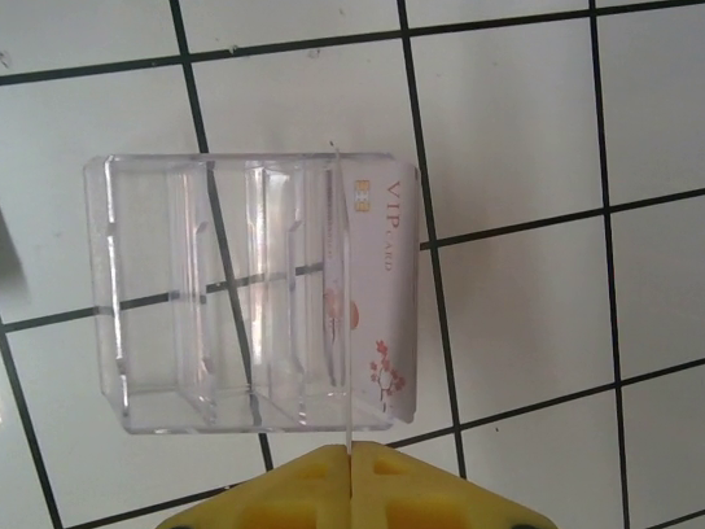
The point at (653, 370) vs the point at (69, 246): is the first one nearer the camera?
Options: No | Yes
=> No
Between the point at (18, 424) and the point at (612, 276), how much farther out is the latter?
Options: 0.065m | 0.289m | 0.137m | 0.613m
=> 0.065m
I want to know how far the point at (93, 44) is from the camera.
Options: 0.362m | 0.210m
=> 0.210m
